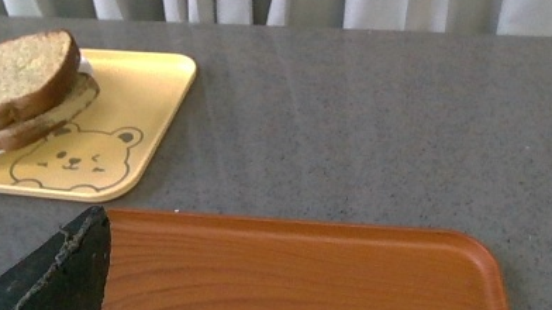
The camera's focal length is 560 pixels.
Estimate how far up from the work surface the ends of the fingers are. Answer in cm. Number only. 23.9
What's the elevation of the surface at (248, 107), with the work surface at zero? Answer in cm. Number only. 0.0
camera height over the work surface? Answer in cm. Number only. 31.4
